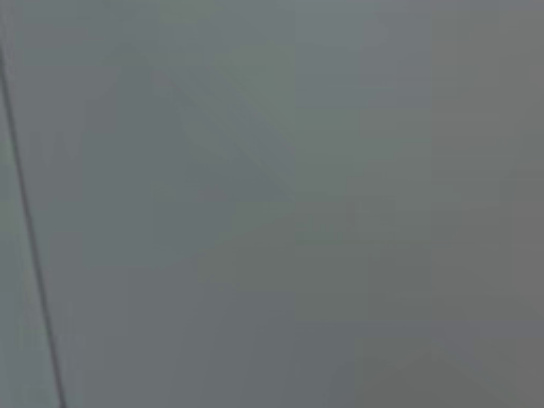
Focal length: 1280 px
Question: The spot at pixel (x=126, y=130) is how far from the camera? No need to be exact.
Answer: Roughly 0.49 m from the viewpoint.

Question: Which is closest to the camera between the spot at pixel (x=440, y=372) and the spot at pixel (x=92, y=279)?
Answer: The closer one is the spot at pixel (x=440, y=372).

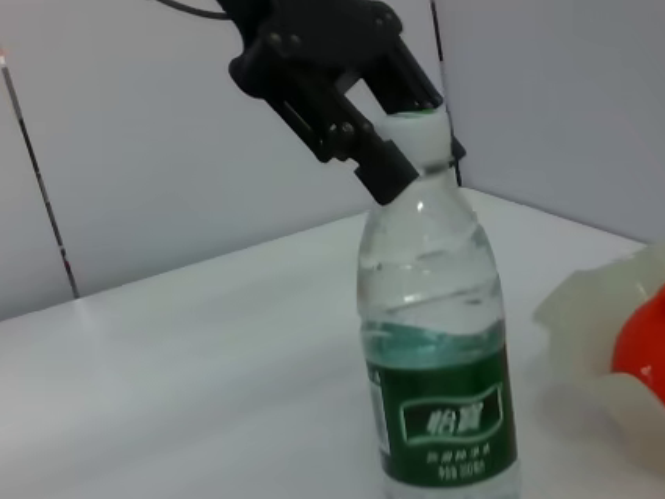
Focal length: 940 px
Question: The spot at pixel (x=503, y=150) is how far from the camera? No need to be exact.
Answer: Roughly 0.91 m from the viewpoint.

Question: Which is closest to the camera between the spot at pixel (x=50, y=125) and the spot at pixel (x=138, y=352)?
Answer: The closer one is the spot at pixel (x=138, y=352).

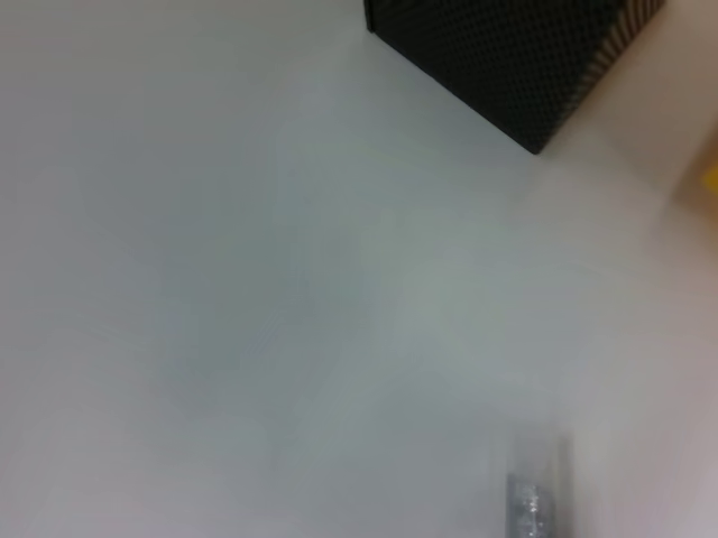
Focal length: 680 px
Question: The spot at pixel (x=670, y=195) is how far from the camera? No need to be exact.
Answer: Roughly 0.21 m from the viewpoint.

